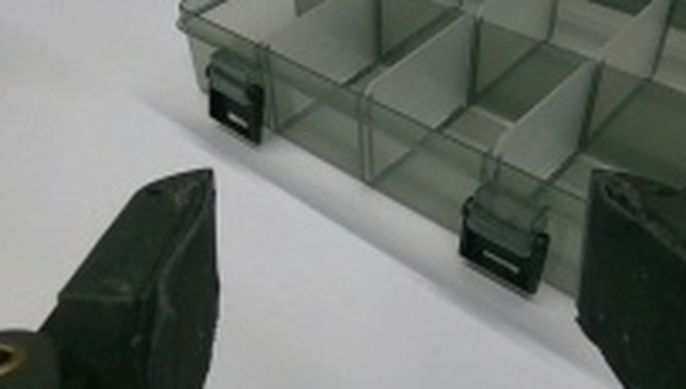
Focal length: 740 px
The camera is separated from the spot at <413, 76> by 25.5cm.
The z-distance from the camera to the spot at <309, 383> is 20.8cm.
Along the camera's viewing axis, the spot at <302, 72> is 25.0cm out.
